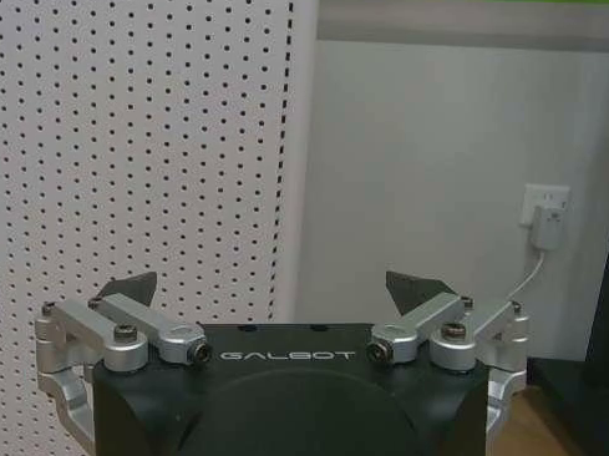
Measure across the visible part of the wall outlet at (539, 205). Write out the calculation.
Real size ≈ 8.2 cm
Edges: (523, 204), (566, 207)
Apparent size = √((566 − 523)² + (207 − 204)²) = 43 px
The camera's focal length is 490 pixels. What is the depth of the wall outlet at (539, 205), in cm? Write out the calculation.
Depth = focal length × real size ÷ apparent size = 490 × 8.2 ÷ 43 = 93.4 cm
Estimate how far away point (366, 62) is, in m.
0.953
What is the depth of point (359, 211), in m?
1.015
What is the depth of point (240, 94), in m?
0.451
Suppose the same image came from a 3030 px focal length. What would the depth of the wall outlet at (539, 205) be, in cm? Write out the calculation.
Depth = focal length × real size ÷ apparent size = 3030 × 8.2 ÷ 43 = 577.8 cm
